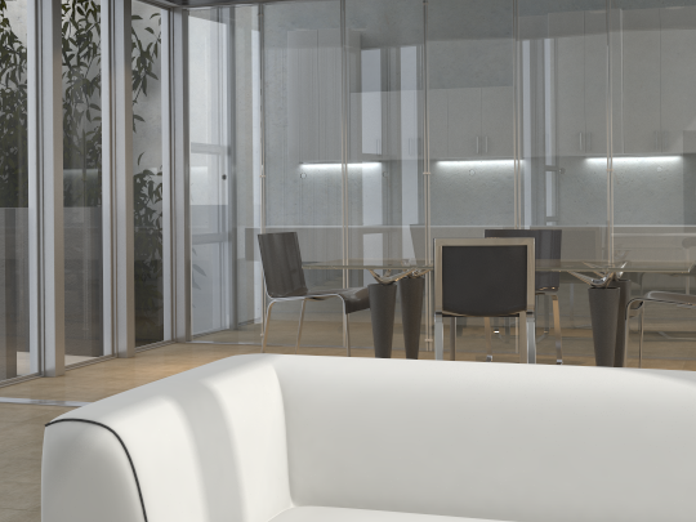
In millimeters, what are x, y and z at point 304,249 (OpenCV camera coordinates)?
(-334, -93, 8845)

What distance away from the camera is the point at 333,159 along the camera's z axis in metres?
8.75

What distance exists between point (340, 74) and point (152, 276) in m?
2.15

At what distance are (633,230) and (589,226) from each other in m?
0.30

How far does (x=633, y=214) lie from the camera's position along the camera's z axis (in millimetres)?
8006

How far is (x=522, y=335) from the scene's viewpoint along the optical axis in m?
6.75

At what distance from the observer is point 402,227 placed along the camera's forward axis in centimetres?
856

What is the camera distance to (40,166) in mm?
7432

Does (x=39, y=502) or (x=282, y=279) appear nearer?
(x=39, y=502)

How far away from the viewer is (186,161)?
9.17m

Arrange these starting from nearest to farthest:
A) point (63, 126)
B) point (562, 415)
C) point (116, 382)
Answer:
point (562, 415) → point (116, 382) → point (63, 126)

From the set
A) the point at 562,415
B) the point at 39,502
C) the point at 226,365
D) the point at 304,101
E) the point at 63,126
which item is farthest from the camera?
the point at 304,101

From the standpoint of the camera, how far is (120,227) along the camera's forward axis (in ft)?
27.3

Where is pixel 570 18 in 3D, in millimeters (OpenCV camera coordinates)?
(1587, -1730, 8080)

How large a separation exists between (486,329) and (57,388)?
2.85 m

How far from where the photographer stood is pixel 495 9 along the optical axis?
8.27m

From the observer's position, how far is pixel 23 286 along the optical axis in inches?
288

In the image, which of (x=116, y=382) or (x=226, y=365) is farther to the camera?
(x=116, y=382)

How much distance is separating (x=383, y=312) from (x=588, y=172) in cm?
215

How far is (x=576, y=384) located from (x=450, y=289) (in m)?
3.48

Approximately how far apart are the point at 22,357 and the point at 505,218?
11.5 feet

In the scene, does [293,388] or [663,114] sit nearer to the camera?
[293,388]

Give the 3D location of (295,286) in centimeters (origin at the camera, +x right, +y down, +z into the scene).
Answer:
(-35, 17, 762)
